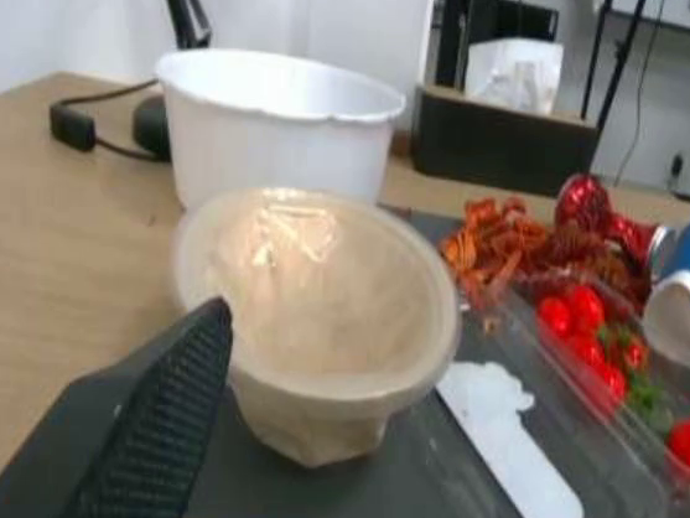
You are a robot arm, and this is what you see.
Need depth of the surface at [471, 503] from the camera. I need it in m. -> Approximately 0.287 metres
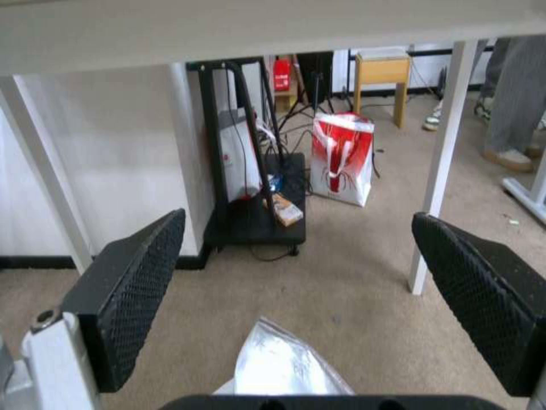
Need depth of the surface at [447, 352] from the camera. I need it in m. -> Approximately 0.779 metres
